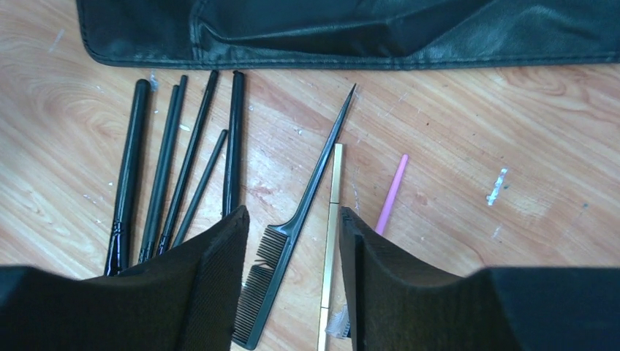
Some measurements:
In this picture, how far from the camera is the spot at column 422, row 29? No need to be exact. 189 millimeters
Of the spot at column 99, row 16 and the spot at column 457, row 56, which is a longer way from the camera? the spot at column 99, row 16
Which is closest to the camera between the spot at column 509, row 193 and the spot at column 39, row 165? the spot at column 509, row 193
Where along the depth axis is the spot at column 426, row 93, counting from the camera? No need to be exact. 202 millimeters
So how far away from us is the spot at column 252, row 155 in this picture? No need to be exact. 225 millimeters
